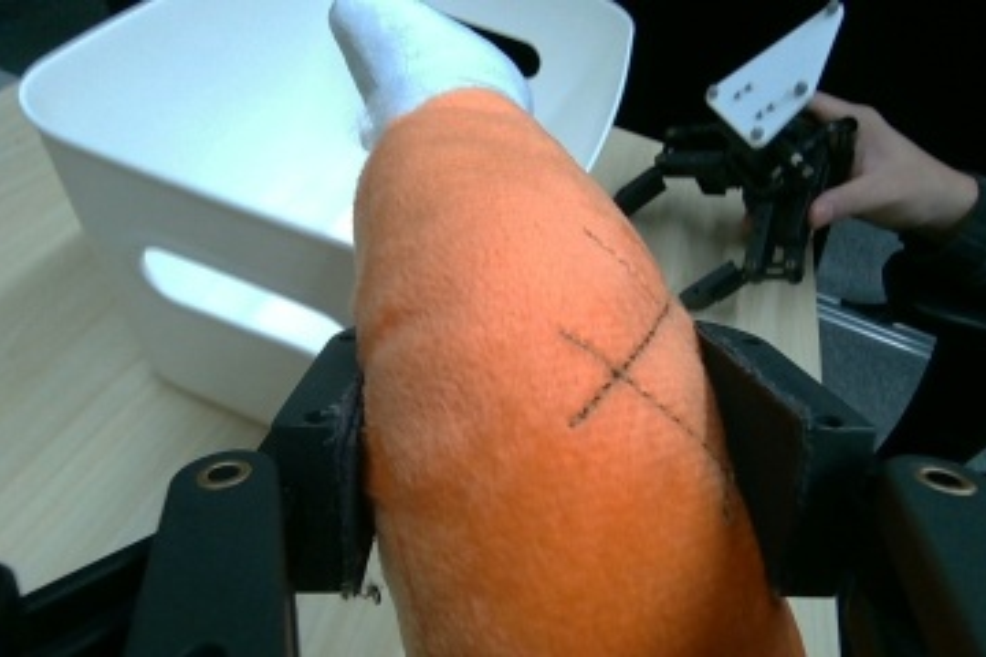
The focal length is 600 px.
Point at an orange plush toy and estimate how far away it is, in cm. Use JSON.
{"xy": [568, 540], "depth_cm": 6.6}
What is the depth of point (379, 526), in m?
0.08
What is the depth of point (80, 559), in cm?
24.1
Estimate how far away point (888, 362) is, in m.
1.39
